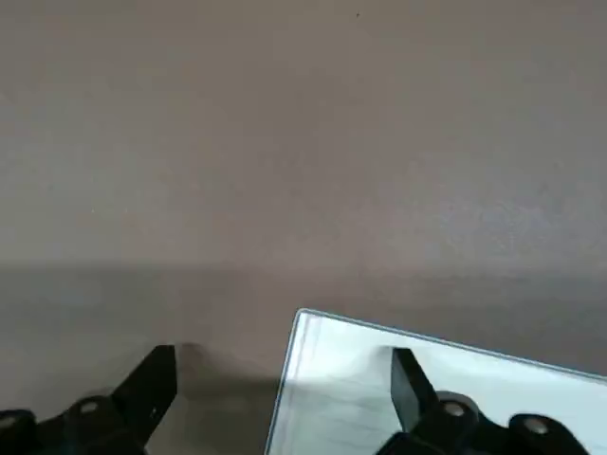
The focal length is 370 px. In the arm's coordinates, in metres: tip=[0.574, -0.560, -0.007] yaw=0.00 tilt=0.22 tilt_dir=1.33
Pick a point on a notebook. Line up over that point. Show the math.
Notebook: pixel (346, 379)
Spot straight below the gripper: (285, 352)
Error right in the picture: about 0.024 m
Error up in the picture: about -0.008 m
Picture right, in the arm's axes = (cos(yaw), sin(yaw)) = (cos(0.00), sin(0.00)) = (1.000, 0.000)
Picture up, in the arm's axes = (-sin(yaw), cos(yaw)) = (0.000, 1.000)
Move = error right * picture right + error up * picture up = 0.024 * (1.000, 0.000) + (-0.008) * (0.000, 1.000) = (0.024, -0.008) m
Target = tip + move = (0.574, -0.560) + (0.024, -0.008) = (0.598, -0.568) m
Distance to move = sqrt(0.024^2 + (-0.008)^2) = 0.025 m
Lined up before moving (within 0.02 m)? 0.025 >= 0.02, so no
